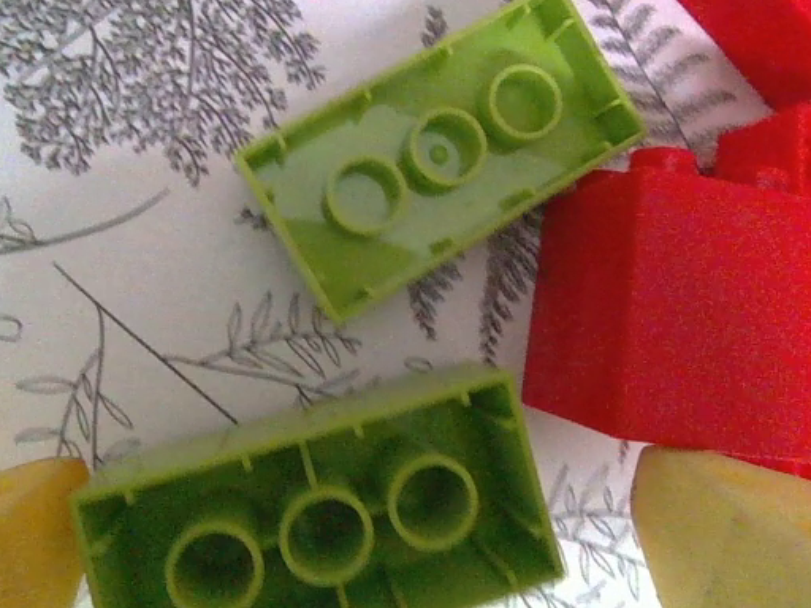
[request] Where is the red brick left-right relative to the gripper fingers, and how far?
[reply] 4.3 cm to the right, roughly.
